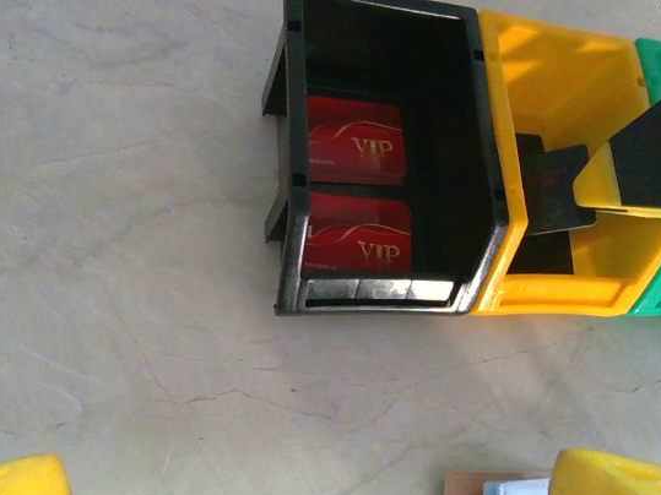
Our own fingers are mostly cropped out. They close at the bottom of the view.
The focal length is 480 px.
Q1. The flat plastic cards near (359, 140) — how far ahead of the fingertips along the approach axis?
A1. 27.4 centimetres

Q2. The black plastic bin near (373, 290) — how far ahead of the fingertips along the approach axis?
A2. 17.7 centimetres

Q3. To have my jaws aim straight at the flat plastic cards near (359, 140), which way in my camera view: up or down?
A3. Up

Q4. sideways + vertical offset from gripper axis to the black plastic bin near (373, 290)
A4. Right by 3.8 centimetres, then down by 4.4 centimetres

